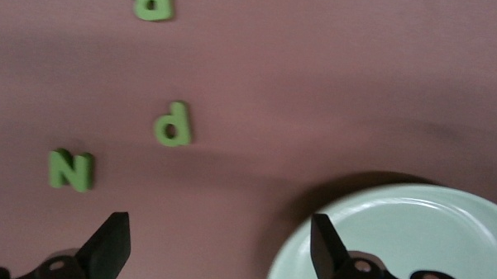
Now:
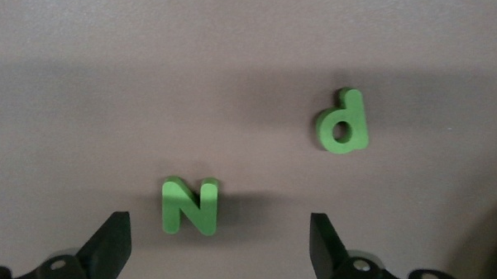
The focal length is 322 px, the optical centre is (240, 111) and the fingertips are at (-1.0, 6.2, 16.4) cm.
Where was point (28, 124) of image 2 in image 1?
out of view
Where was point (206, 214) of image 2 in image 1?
[80, 178]
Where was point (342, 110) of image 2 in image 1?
[170, 115]
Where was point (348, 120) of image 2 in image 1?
[174, 123]
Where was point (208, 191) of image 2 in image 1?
[81, 162]
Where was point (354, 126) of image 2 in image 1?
[179, 128]
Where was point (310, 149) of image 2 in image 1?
[149, 141]
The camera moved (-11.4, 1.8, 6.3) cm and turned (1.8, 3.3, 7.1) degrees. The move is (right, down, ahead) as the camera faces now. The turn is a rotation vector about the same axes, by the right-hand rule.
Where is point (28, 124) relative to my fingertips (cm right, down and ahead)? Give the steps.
Same point in image 1: out of view, so can't triangulate
Depth by eye ≈ 17.0 cm
Right of the camera = (x - centre x) × depth / focal length = (28 - 240) × 17.0 / 322 = -11.2 cm
Down from the camera = (y - centre y) × depth / focal length = (124 - 111) × 17.0 / 322 = 0.7 cm
From the fingertips = (right, down, depth) - fingertips = (-11.2, 0.7, 17.0) - (-1.0, 6.2, 16.4) = (-10.2, -5.5, 0.6) cm
Is that point where the fingertips would close? no
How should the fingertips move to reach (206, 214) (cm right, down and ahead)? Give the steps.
Same point in image 1: (80, 178)
Lens distortion: small
With the camera's turn undone = (80, 178) rotated by (-1.8, -3.3, -7.1) degrees = (65, 212)
Disparity in x = 65 - 206 = -141 px
Pixels from centre = 65 - 240 = -175 px
Depth = (focal length × move right - pixels from centre × move ahead) / disparity = (322 × (-11.4) - (-175) × 6.3) / (-141) = (-3670.8 - (-1102.5)) / (-141) = -2568.3 / (-141) = 18.2 cm
Right of the camera = (x - centre x) × depth / focal length = (206 - 240) × 18.2 / 322 = -1.9 cm
Down from the camera = (y - centre y) × depth / focal length = (214 - 111) × 18.2 / 322 = 5.8 cm
From the fingertips = (right, down, depth) - fingertips = (-1.9, 5.8, 18.2) - (-1.0, 6.2, 16.4) = (-0.9, -0.4, 1.8) cm
Is that point where the fingertips would close? no
